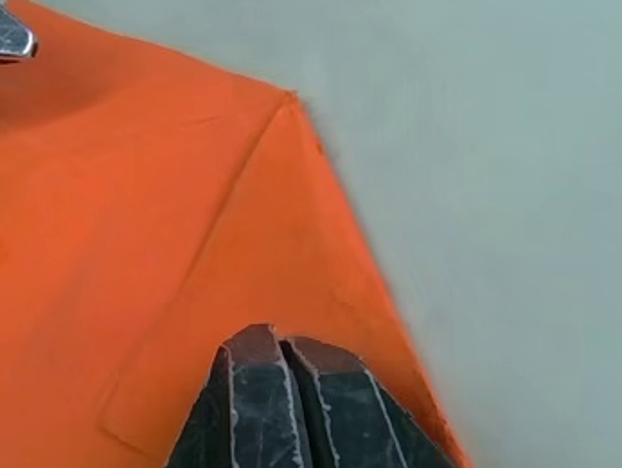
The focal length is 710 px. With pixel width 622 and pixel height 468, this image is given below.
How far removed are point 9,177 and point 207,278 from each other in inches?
1.81

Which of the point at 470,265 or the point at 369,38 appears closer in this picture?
the point at 470,265

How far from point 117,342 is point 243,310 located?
0.021 metres

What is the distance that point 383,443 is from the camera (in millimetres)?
69

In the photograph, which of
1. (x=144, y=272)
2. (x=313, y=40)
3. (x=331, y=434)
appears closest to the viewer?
(x=331, y=434)

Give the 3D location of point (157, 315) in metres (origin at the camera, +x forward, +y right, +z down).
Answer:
(0.110, -0.025, 0.013)

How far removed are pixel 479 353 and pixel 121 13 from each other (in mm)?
110

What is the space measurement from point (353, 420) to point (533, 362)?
0.037 metres

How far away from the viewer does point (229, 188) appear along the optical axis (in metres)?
0.122

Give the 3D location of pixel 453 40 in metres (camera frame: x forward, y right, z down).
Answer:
(0.137, 0.026, -0.036)

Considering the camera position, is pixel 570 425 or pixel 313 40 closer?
pixel 570 425

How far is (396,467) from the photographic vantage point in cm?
6.7

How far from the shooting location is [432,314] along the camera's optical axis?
106mm

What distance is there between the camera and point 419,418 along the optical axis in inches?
3.78

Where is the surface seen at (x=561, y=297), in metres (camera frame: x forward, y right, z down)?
(0.104, 0.035, 0.009)

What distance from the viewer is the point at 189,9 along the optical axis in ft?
0.507

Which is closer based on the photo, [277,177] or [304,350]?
[304,350]

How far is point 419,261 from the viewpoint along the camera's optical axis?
11.1 centimetres

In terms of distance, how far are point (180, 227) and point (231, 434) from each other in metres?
0.057

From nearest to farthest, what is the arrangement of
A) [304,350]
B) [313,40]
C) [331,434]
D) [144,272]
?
[331,434], [304,350], [144,272], [313,40]

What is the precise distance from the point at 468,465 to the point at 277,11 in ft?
0.330

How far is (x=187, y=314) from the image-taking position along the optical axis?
0.110m

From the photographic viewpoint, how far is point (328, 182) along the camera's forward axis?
0.120 metres
